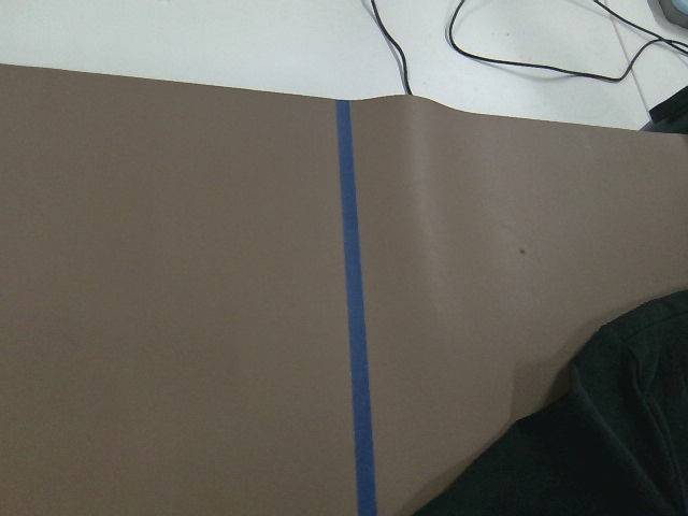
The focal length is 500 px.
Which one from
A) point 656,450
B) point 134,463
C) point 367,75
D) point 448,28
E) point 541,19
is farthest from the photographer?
point 541,19

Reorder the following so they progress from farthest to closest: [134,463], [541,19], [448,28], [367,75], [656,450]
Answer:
1. [541,19]
2. [448,28]
3. [367,75]
4. [656,450]
5. [134,463]

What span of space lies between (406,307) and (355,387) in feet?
0.20

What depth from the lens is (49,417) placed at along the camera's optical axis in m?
0.24

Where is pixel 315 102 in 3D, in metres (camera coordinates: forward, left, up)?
(0.356, 0.021, 0.113)

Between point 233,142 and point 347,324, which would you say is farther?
point 233,142

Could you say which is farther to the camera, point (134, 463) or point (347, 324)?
point (347, 324)

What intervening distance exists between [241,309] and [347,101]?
0.17 metres

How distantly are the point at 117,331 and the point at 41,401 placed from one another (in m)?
0.05

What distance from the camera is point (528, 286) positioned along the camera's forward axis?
1.092 feet

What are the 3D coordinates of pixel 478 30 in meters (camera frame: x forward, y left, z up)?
(0.591, -0.159, 0.273)

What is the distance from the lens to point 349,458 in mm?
264

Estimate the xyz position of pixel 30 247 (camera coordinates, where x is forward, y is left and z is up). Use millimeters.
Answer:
(272, 171, 7)

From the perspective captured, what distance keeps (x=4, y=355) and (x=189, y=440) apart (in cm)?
10.1

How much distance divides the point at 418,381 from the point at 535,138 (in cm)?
22.1

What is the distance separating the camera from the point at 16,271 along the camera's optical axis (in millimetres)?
266

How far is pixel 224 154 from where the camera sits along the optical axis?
1.059ft

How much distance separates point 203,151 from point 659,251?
334mm

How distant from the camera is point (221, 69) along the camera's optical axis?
1.592ft

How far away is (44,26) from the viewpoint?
1.509ft

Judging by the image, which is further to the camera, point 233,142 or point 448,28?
point 448,28

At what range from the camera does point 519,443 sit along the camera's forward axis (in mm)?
285

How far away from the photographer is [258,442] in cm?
25.8
